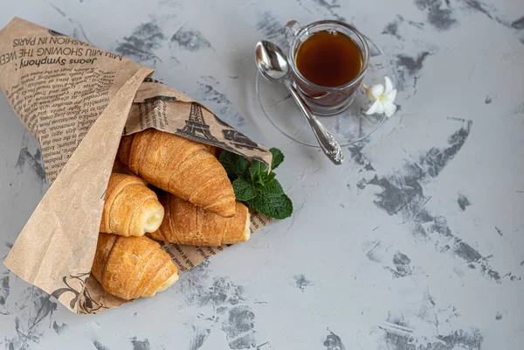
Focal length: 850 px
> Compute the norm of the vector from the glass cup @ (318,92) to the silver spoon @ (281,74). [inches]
Roughly 2.1 inches.
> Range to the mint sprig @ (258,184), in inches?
Roughly 30.5 inches.
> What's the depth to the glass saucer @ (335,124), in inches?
Roughly 32.2 inches.
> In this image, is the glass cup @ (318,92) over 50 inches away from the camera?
Nope.
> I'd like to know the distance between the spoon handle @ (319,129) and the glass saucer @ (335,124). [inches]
Roughly 1.2 inches.
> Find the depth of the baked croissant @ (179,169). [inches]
Roughly 28.9 inches.
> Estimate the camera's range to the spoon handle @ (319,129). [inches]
Roughly 31.3 inches.
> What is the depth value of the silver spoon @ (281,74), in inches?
Roughly 32.2 inches.
